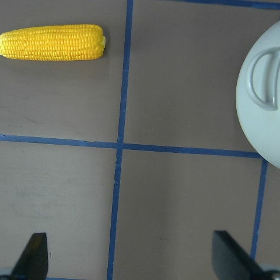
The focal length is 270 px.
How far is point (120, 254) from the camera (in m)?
0.457
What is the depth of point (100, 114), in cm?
43.7
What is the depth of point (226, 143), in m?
0.440
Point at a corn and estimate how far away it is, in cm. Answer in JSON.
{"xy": [47, 42], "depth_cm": 38.3}
